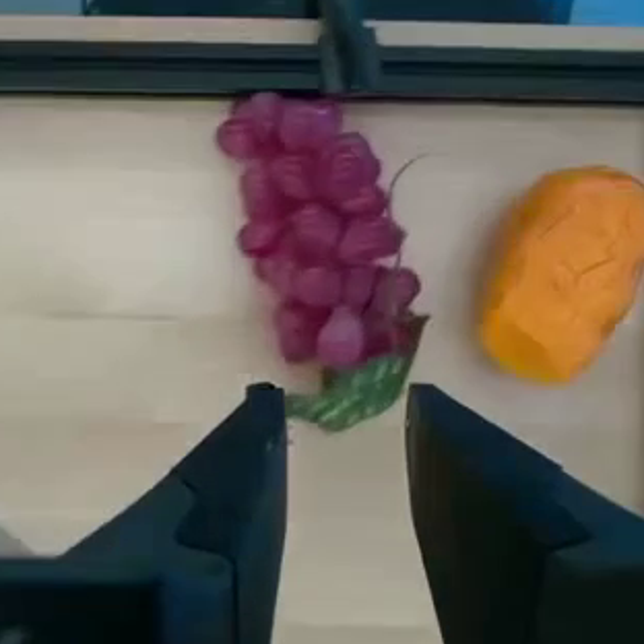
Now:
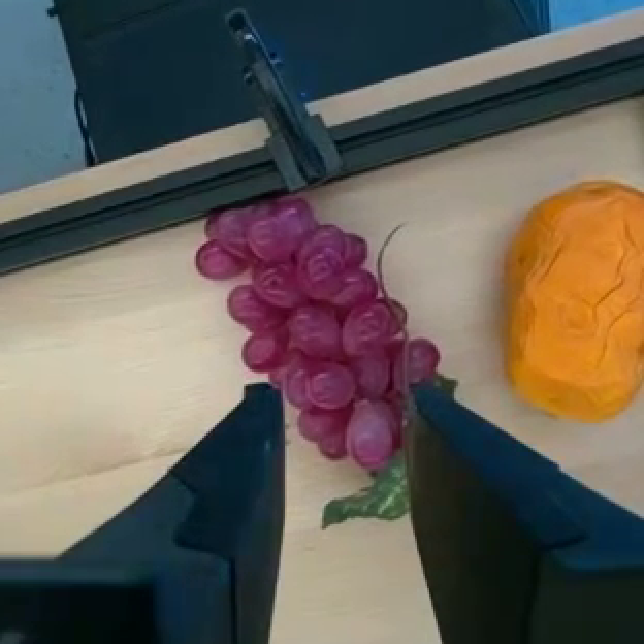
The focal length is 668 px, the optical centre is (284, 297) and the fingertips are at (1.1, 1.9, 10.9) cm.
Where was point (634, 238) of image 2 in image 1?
[630, 225]
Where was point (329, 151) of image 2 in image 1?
[374, 69]
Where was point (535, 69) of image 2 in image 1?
[581, 52]
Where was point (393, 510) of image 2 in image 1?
[337, 421]
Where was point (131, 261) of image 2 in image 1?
[146, 117]
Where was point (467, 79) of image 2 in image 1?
[516, 42]
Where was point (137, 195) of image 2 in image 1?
[171, 54]
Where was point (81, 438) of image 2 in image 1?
[50, 280]
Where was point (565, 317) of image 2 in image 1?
[550, 278]
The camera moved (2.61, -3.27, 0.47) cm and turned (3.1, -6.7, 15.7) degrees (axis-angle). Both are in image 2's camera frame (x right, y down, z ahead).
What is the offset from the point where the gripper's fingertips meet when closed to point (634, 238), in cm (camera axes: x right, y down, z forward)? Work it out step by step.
In image 1: (630, 225)
Lens distortion: small
With the camera's turn undone = (630, 225) rotated by (-3.1, 6.7, -15.7) degrees = (701, 150)
Parallax in y = 150 - 238 = -88 px
Pixels from centre = 150 - 297 = -147 px
Depth = (focal length × move down - pixels from centre × move ahead) / parallax = (668 × (-3.27) - (-147) × 0.47) / (-88) = (-2184.36 - (-69.09)) / (-88) = -2115.27 / (-88) = 24.0 cm
Right of the camera = (x - centre x) × depth / focal length = (634 - 284) × 24.0 / 668 = 12.6 cm
Down from the camera = (y - centre y) × depth / focal length = (238 - 297) × 24.0 / 668 = -2.1 cm
From the fingertips = (right, down, depth) - fingertips = (12.6, -2.1, 24.0) - (1.1, 1.9, 10.9) = (11.5, -4.0, 13.1) cm
Between the fingers? no
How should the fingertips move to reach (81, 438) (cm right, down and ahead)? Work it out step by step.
In image 1: (50, 280)
Lens distortion: small
With the camera's turn undone = (50, 280) rotated by (-3.1, 6.7, -15.7) degrees = (142, 367)
Parallax in y = 367 - 438 = -71 px
Pixels from centre = 367 - 297 = 70 px
Depth = (focal length × move down - pixels from centre × move ahead) / parallax = (668 × (-3.27) - 70 × 0.47) / (-71) = (-2184.36 - 32.9) / (-71) = -2217.26 / (-71) = 31.2 cm
Right of the camera = (x - centre x) × depth / focal length = (81 - 284) × 31.2 / 668 = -9.5 cm
Down from the camera = (y - centre y) × depth / focal length = (438 - 297) × 31.2 / 668 = 6.6 cm
From the fingertips = (right, down, depth) - fingertips = (-9.5, 6.6, 31.2) - (1.1, 1.9, 10.9) = (-10.6, 4.7, 20.3) cm
Between the fingers? no
